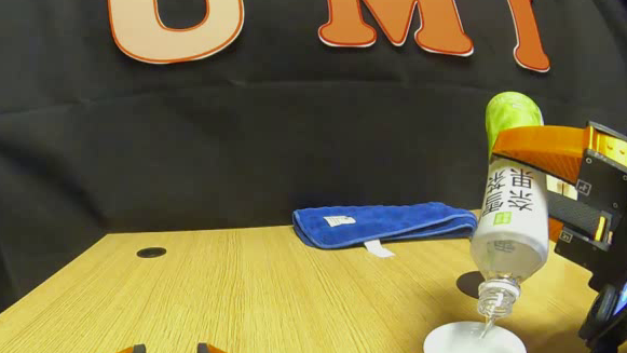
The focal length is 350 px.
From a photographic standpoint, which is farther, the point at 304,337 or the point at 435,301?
the point at 435,301

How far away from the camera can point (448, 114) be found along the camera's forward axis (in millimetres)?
742

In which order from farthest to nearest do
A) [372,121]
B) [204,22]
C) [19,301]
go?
[372,121], [204,22], [19,301]

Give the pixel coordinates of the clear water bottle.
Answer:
[510, 226]

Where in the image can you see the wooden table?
(232, 299)

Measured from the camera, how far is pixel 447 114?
0.742 m

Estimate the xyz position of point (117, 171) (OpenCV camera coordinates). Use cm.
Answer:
(-40.5, -1.9, 63.5)

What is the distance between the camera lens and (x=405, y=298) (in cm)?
43.1

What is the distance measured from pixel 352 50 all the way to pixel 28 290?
96.3 cm

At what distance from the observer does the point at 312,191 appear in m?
0.748

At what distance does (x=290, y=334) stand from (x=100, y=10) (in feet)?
2.503

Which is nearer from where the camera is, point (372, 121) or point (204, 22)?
point (204, 22)

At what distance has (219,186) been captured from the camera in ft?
2.295

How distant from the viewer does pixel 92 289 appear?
387 millimetres

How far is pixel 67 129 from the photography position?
22.52 inches

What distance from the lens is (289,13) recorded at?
25.53 inches

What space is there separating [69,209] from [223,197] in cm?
34.6

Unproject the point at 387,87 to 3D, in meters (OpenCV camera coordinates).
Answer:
(0.174, -0.210, 0.717)

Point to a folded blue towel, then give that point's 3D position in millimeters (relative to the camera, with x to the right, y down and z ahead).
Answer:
(381, 222), at (142, 99, 689)

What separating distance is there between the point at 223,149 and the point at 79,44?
40.9cm
